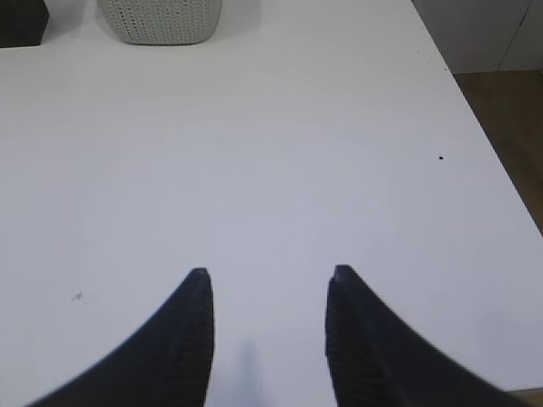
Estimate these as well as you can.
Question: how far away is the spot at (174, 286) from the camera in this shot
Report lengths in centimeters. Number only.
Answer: 35.7

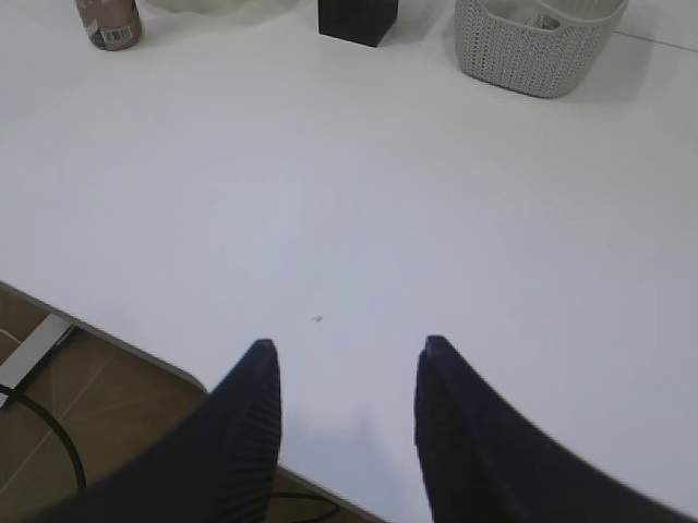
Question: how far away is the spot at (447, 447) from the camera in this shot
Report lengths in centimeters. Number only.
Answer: 9.2

